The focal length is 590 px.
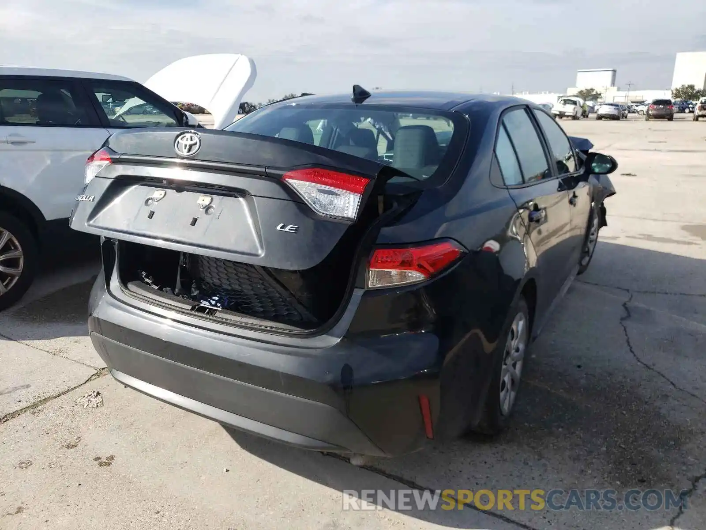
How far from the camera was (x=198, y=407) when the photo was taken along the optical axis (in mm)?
2344

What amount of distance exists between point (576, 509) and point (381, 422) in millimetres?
992

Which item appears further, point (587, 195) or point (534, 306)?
point (587, 195)

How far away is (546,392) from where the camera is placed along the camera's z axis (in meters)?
3.35

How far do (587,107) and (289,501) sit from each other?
55.8 meters

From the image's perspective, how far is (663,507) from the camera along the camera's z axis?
2.44 m

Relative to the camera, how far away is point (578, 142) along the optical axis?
17.4 ft

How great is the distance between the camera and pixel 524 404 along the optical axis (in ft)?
10.5

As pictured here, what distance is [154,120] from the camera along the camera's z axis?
18.4 ft

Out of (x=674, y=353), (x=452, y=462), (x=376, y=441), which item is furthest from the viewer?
(x=674, y=353)

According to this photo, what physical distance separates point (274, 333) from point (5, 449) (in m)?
1.60

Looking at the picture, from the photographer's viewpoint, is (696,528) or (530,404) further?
(530,404)

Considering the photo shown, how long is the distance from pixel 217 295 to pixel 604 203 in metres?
8.15

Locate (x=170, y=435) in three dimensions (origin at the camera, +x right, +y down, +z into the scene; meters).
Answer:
(-0.89, 0.83, 2.88)

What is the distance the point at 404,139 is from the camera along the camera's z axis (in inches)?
110

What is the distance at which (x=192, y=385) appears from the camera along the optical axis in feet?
7.55

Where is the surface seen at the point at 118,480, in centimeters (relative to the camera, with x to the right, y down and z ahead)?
(-102, 93, 255)

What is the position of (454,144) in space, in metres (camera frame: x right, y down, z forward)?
(0.45, -0.53, 2.62)

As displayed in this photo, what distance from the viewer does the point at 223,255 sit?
2066mm

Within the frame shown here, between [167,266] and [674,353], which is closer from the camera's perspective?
[167,266]

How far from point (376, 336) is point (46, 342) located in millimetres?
2841

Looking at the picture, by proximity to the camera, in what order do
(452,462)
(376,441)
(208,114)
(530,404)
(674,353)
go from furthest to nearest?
(208,114)
(674,353)
(530,404)
(452,462)
(376,441)

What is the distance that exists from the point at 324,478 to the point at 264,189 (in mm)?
1335
